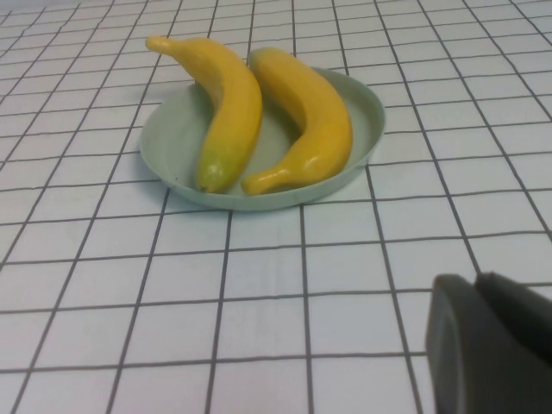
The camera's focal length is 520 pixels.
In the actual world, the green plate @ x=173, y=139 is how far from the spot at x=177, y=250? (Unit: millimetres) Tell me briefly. Straight line: 128 mm.
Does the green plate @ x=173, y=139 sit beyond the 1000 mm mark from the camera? no
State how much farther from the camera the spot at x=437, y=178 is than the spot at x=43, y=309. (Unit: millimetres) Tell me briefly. I'd say 61 mm.
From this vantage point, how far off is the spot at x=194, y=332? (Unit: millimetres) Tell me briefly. 280 mm.
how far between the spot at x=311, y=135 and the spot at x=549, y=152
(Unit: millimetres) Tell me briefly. 172 mm
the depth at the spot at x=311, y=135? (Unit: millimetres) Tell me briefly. Its depth is about 357 mm.
